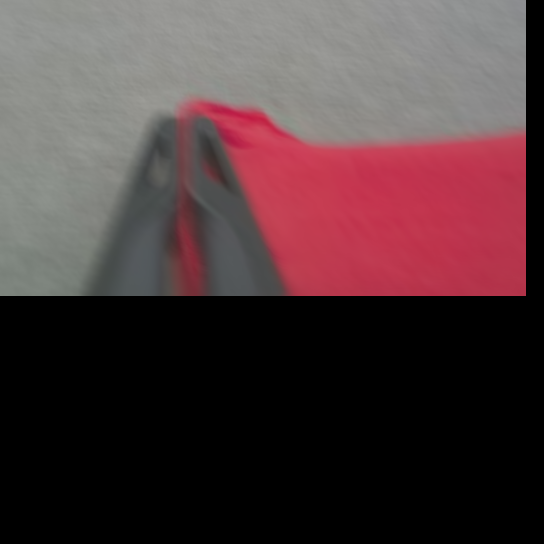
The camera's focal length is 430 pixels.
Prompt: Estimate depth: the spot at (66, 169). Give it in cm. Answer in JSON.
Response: {"value_cm": 12.3}

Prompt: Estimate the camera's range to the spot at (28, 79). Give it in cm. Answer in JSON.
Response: {"value_cm": 14.1}

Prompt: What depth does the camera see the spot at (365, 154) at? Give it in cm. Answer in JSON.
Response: {"value_cm": 13.8}

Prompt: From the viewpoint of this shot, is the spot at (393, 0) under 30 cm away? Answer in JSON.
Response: {"value": true}

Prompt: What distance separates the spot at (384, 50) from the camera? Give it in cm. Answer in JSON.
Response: {"value_cm": 17.1}

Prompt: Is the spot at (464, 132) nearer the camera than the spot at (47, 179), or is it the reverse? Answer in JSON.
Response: {"value": "spot at (47, 179)"}

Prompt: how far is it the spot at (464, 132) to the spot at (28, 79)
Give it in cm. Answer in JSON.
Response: {"value_cm": 14.9}

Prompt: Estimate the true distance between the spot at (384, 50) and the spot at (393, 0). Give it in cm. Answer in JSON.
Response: {"value_cm": 3.7}

